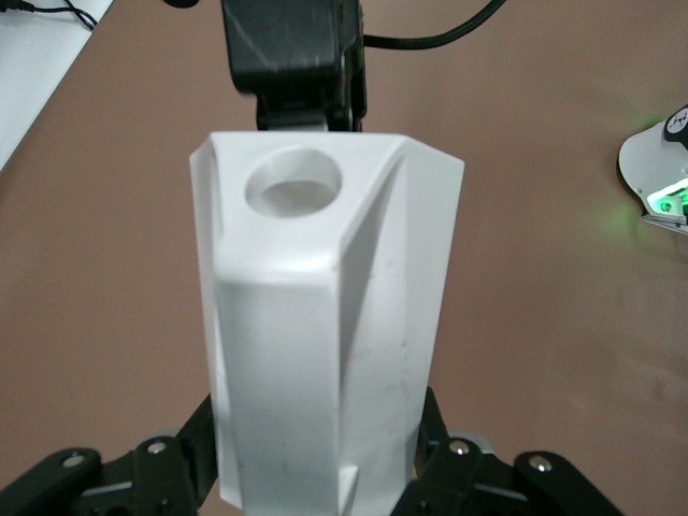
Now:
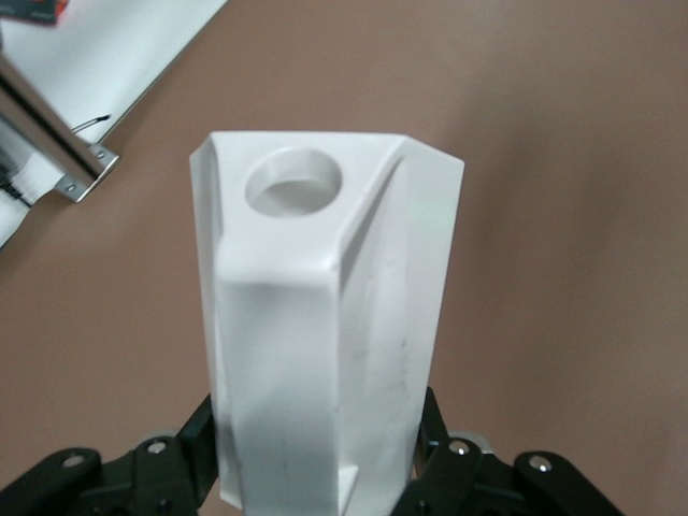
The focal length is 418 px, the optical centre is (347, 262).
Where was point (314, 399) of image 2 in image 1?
moved
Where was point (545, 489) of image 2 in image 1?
on the gripper
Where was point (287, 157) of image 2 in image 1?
moved
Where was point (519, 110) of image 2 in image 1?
[364, 124]
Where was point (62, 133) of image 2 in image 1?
out of view
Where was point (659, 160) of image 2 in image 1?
[500, 145]
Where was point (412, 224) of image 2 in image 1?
moved
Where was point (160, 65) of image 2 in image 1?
[4, 151]
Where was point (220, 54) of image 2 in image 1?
[65, 129]
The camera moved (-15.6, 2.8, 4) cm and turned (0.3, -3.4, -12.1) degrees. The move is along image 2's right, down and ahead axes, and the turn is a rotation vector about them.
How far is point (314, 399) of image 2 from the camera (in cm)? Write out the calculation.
Same point in image 1: it moved, so can't triangulate
Estimated depth ≈ 10.4 cm
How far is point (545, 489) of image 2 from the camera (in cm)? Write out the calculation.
Same point in image 1: it moves with the camera, so can't triangulate
Estimated depth ≈ 9.4 cm
